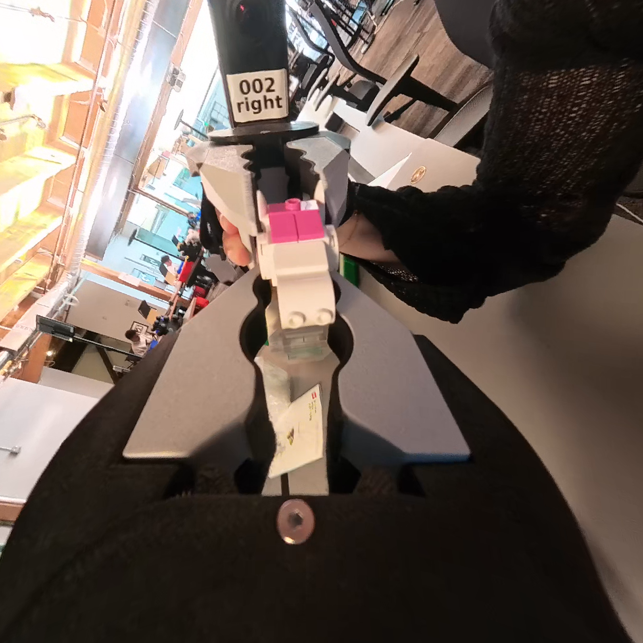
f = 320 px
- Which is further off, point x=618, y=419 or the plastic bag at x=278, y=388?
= plastic bag at x=278, y=388
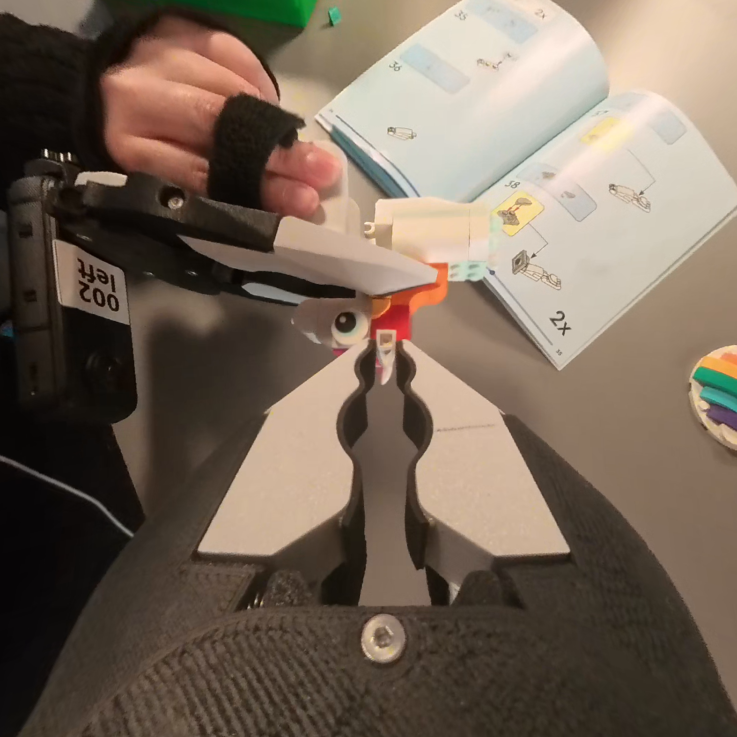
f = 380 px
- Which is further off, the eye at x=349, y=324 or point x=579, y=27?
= point x=579, y=27
